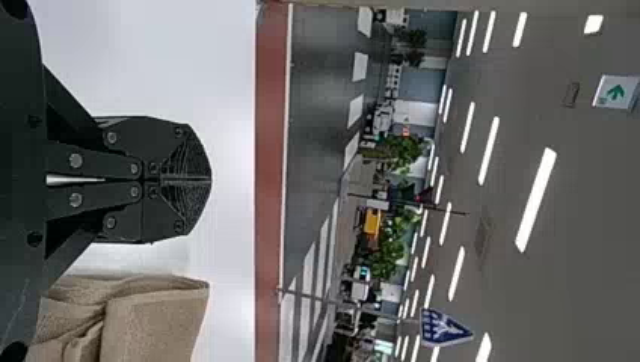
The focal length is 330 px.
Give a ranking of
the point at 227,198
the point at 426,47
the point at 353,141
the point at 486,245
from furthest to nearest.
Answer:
1. the point at 426,47
2. the point at 353,141
3. the point at 486,245
4. the point at 227,198

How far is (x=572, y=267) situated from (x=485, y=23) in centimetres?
710.0

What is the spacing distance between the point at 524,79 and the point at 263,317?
487.2cm

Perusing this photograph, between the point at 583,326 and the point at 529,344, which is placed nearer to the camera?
the point at 583,326

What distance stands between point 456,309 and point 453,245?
1612 mm

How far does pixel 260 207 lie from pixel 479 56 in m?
7.546

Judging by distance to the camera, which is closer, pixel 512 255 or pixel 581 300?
pixel 581 300

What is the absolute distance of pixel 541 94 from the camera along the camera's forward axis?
414.0 cm

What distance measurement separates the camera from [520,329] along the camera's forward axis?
3673 mm

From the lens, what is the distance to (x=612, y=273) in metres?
2.371

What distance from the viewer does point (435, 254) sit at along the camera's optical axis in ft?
30.647

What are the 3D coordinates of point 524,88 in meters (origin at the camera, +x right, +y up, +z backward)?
(2.989, 1.339, -4.741)

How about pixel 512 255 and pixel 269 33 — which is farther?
pixel 512 255

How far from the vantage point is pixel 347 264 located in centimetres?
926.6

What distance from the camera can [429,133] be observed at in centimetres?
1327.5

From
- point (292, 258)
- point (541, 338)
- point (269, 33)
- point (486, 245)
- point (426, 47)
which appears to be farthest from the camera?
point (426, 47)

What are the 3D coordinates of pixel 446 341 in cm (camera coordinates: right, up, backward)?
(115.6, -149.2, -298.2)

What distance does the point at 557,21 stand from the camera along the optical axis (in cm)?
397.7

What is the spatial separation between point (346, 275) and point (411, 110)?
8039mm

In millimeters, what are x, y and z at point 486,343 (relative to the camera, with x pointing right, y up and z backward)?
(2319, -2281, -4509)

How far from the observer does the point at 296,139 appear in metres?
3.650

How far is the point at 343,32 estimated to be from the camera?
5019 mm

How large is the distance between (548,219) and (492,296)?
69.71 inches
